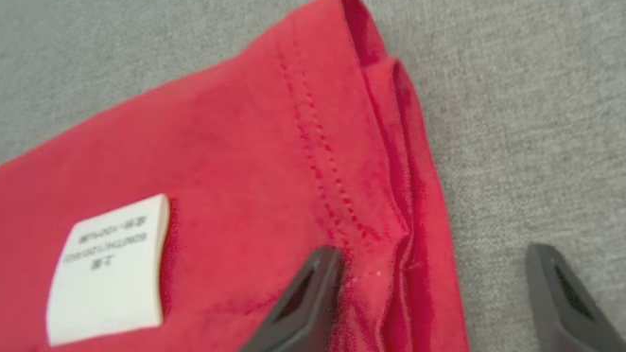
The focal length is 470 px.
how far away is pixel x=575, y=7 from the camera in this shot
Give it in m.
0.108
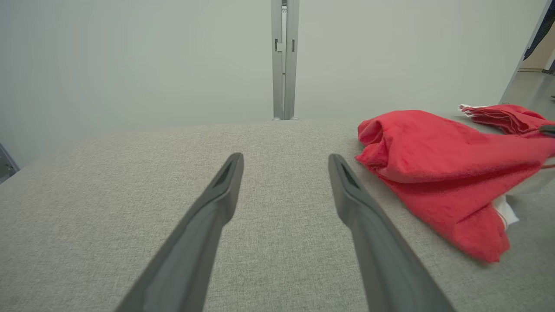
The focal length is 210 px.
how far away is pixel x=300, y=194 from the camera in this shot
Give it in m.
0.263
